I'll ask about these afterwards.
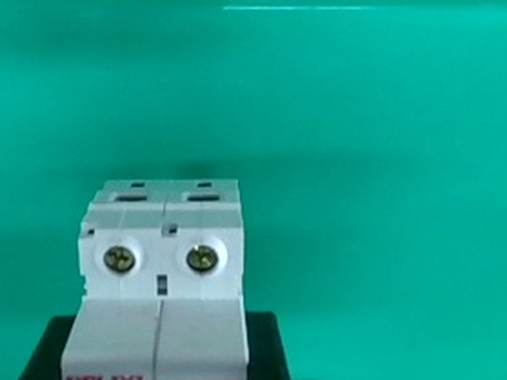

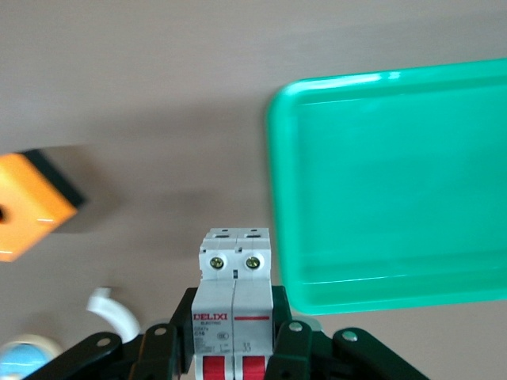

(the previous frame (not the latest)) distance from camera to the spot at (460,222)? 0.23 m
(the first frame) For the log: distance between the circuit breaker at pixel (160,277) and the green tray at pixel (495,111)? 0.12 m
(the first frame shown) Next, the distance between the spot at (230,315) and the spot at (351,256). 0.09 m
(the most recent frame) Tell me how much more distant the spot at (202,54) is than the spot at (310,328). 0.18 m
